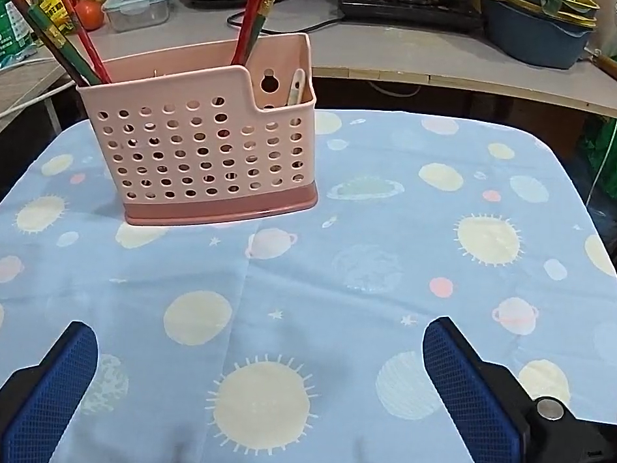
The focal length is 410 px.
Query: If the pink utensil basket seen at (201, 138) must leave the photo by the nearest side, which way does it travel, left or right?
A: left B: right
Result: A: left
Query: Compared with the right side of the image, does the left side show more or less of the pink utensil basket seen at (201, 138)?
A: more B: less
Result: A: more
